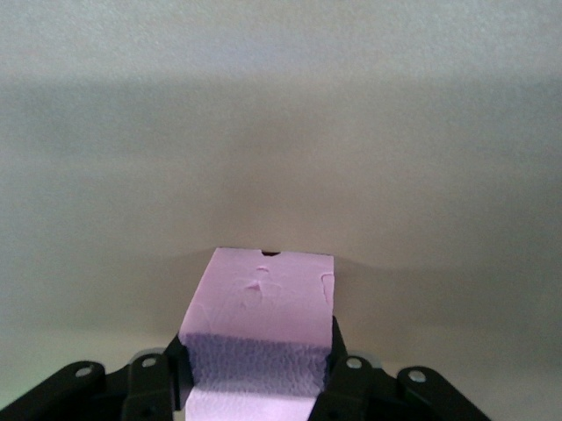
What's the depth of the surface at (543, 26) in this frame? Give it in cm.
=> 12.2 centimeters.
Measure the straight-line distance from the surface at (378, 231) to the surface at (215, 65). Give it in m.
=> 0.103 meters.
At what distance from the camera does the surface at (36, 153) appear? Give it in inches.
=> 6.5 inches.
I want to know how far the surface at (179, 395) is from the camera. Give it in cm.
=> 12.4 centimeters.
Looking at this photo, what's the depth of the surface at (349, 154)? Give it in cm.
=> 14.9 centimeters.
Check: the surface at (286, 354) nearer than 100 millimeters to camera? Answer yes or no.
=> No.
